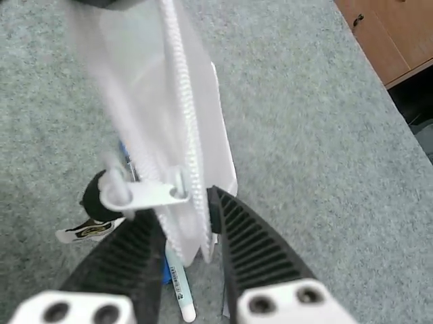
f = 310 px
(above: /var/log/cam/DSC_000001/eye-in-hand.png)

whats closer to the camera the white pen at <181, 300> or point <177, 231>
Point <177, 231>.
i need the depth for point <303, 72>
38.4 cm.
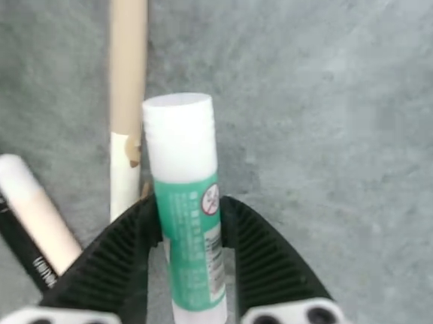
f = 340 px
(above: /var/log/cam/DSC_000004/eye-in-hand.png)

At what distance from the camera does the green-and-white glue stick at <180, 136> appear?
10.5 cm.
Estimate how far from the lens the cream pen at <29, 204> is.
12.2 cm.
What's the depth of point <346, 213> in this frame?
13.9 cm.
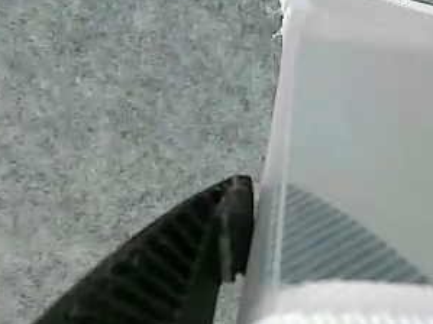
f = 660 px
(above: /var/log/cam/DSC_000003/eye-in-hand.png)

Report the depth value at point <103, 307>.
10.1 cm.
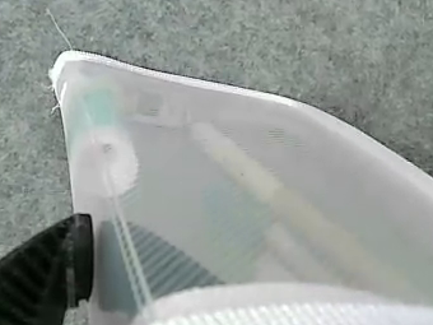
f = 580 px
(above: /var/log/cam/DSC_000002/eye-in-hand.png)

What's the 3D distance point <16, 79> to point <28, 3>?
3.6 cm.
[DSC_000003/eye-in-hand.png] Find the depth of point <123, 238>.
27.7 cm.
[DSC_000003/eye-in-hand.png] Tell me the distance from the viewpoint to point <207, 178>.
26.8 cm.
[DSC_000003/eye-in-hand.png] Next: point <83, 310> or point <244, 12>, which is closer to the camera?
Point <83, 310>.
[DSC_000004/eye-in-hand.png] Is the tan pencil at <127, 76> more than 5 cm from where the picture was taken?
Yes.
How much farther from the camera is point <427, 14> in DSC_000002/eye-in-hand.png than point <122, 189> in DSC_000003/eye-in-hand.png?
4.3 cm.
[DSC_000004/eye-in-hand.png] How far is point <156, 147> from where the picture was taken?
10.9 cm.
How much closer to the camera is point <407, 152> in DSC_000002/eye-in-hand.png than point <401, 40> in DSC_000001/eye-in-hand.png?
65.1 cm.
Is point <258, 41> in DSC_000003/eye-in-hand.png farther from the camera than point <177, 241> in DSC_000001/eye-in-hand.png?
Yes.
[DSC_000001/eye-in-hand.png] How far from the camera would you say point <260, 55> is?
36.7 cm.
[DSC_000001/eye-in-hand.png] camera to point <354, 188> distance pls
36.3 cm.
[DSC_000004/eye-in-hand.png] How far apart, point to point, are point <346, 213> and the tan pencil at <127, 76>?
9.9 cm.
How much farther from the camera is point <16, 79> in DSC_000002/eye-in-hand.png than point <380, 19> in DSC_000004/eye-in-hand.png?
14.8 cm.
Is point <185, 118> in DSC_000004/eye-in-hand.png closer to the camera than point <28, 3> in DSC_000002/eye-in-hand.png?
Yes.
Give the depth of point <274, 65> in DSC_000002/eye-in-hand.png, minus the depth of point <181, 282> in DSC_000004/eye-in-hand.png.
17.0 cm.
